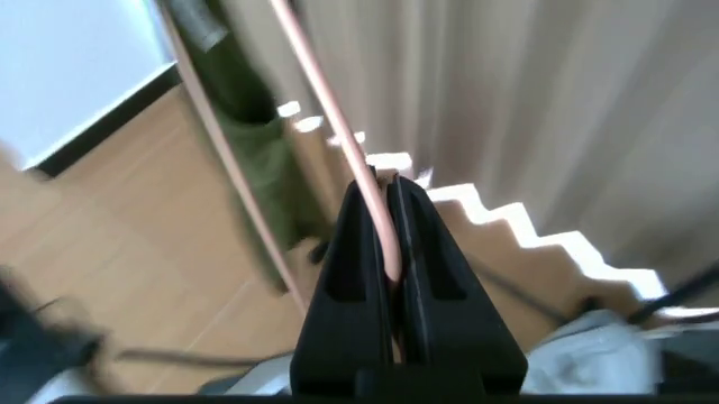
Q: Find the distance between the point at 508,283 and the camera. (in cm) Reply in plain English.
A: The camera's distance to the point at 508,283 comes out to 100.3 cm.
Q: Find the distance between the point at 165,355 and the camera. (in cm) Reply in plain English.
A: The camera's distance to the point at 165,355 comes out to 102.1 cm.
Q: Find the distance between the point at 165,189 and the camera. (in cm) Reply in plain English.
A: The camera's distance to the point at 165,189 comes out to 132.0 cm.
